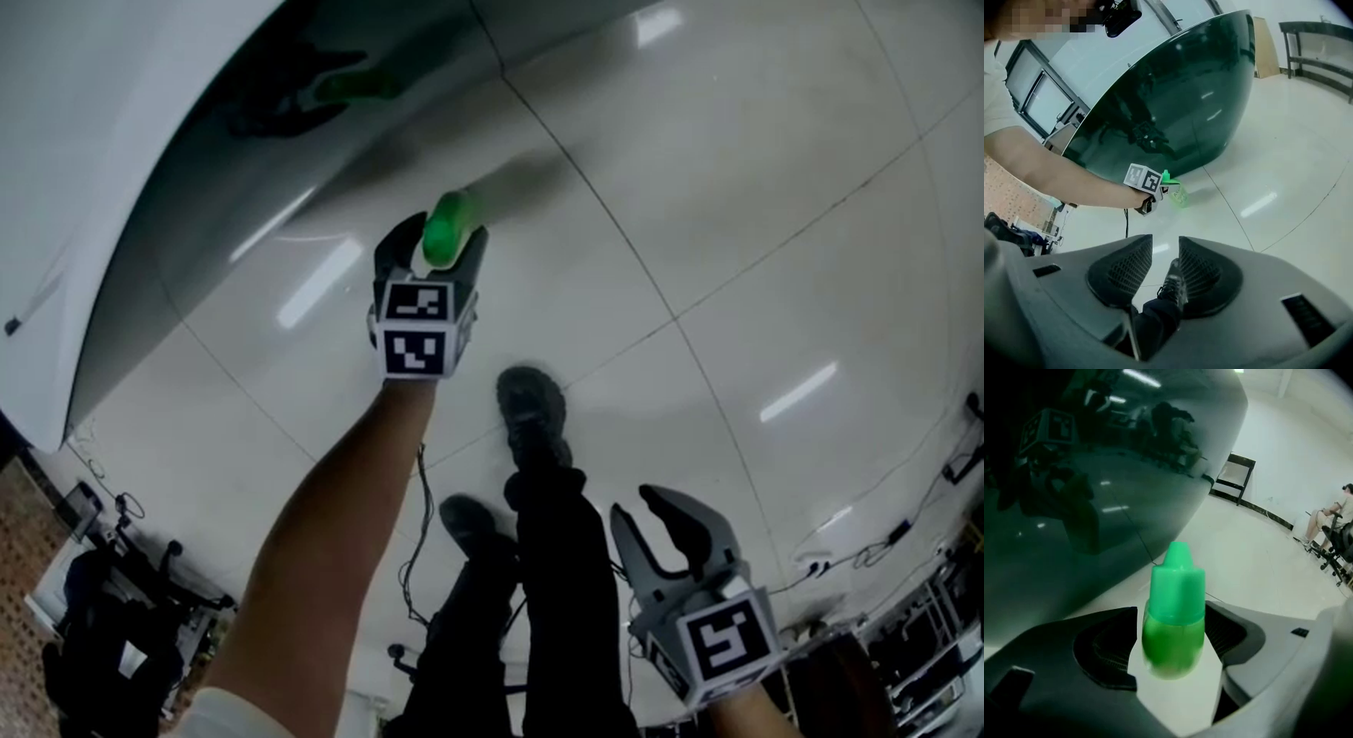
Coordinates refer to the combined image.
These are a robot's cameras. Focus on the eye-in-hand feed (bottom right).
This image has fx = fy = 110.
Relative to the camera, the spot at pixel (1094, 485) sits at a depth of 0.085 metres.
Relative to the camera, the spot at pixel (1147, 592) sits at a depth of 0.242 metres.
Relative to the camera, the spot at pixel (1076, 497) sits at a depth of 0.080 metres.
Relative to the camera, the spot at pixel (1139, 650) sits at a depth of 0.150 metres.
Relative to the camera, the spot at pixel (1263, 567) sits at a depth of 0.383 metres.
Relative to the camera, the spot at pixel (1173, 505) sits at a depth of 0.202 metres.
